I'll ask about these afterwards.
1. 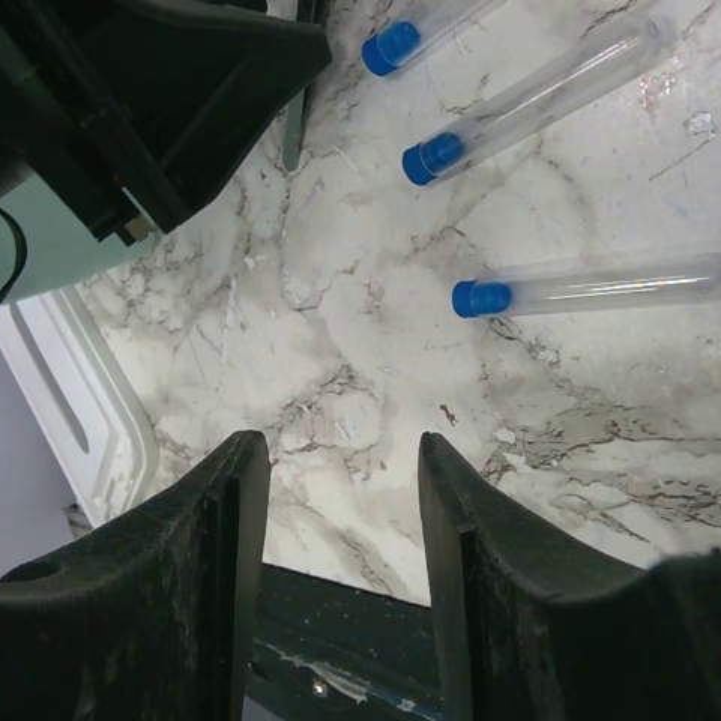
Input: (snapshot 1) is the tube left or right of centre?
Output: right
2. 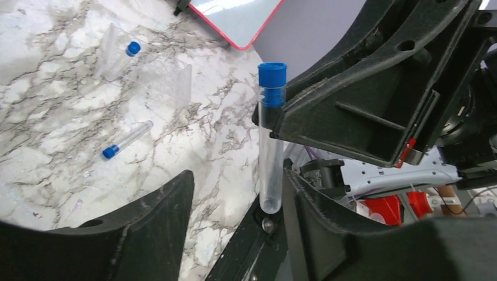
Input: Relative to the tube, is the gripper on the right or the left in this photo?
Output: right
